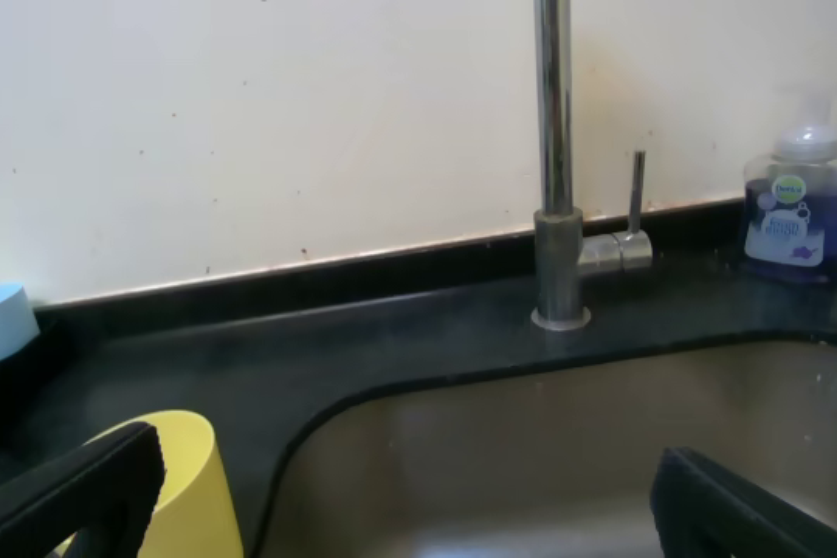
Which way should I jog the tool to line it up with the soap bottle, left or right? right
In this picture, the faucet is left of the gripper or right? right
What advance is still needed to bring the fingertips level with the soap bottle? around 32.2 cm
Depth to the faucet, please. around 39.2 cm
